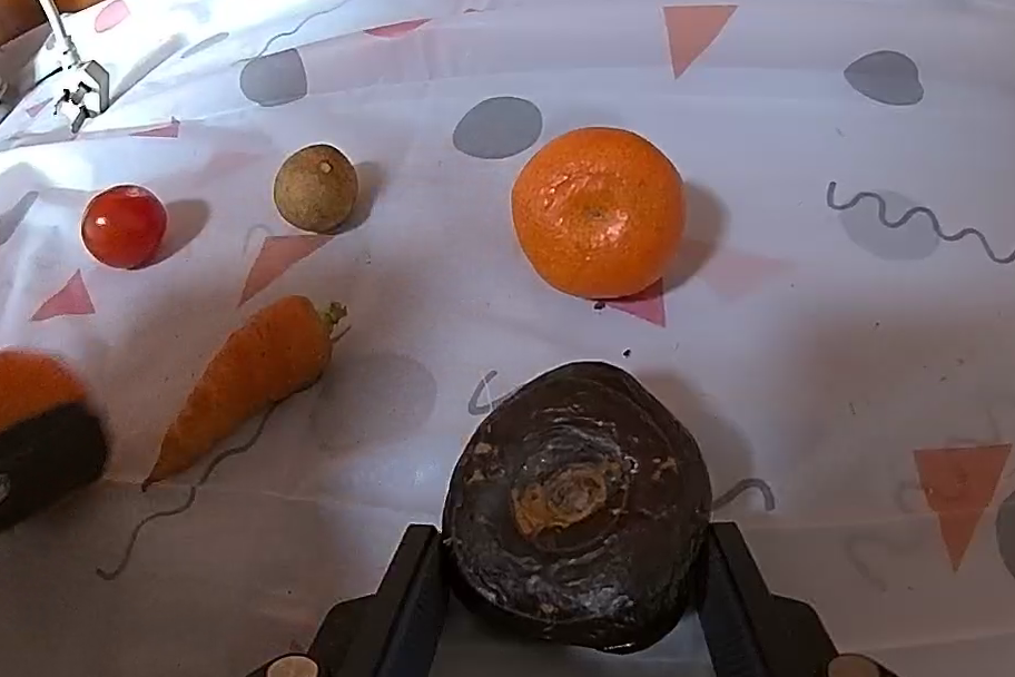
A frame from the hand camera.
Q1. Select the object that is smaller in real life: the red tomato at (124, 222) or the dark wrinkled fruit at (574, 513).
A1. The red tomato

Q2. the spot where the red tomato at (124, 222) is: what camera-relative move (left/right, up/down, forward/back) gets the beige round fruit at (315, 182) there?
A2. Left 2.7 in, down 0.3 in, back 0.0 in

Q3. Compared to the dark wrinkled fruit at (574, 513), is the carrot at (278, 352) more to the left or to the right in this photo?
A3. Left

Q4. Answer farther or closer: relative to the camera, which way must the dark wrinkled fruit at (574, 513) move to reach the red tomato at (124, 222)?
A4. Farther

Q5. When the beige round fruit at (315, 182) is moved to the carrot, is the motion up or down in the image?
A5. Down

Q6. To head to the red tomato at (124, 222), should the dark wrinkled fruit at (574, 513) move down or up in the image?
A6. Up

